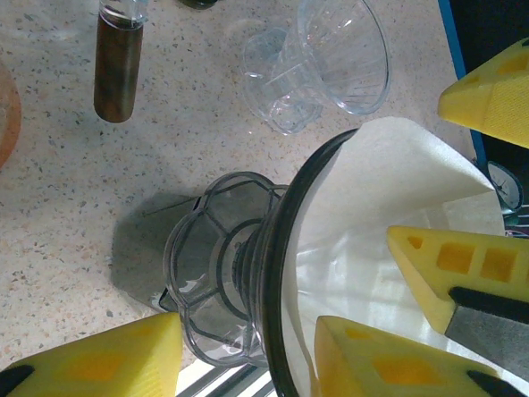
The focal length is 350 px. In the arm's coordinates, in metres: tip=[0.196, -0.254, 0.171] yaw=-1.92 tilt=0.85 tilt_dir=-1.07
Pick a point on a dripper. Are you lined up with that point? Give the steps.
Dripper: pixel (216, 285)
Going straight down, the gripper lands at: (247, 333)
Error right in the image ≈ 0.025 m, after correcting for the viewing angle (in raw pixels, the point is left of the landing spot)
Error up in the image ≈ 0.006 m
Image right, in the arm's axes = (cos(yaw), sin(yaw)) = (cos(-1.92), sin(-1.92)) = (-0.342, -0.940)
Image up, in the arm's axes = (-sin(yaw), cos(yaw)) = (0.940, -0.342)
Move = error right × image right + error up × image up = 0.025 × (-0.342, -0.940) + 0.006 × (0.940, -0.342) = (-0.003, -0.026) m
New position = tip + move = (0.196, -0.254) + (-0.003, -0.026) = (0.193, -0.280) m
Distance to move = √((-0.003)² + (-0.026)²) = 0.026 m
Lined up (within 0.02 m)? 0.026 ≥ 0.02, so no
